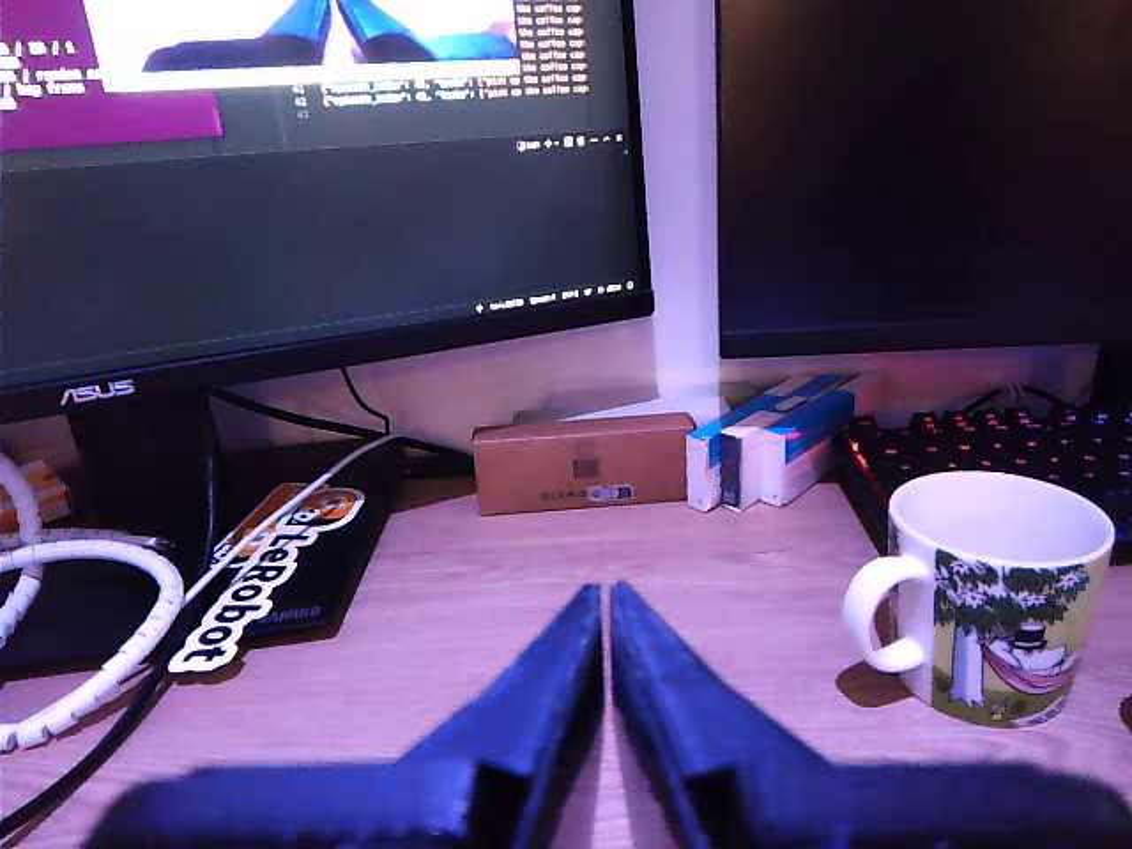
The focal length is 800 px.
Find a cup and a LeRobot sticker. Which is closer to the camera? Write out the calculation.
Cup: at (991, 600), depth ≈ 29.8 cm
LeRobot sticker: at (267, 573), depth ≈ 45.4 cm
Comparison: 29.8 < 45.4
Closer: cup
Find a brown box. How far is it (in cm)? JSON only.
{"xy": [581, 462], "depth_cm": 53.1}
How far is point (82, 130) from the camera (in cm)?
37.7
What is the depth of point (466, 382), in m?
0.599
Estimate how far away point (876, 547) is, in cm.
45.9
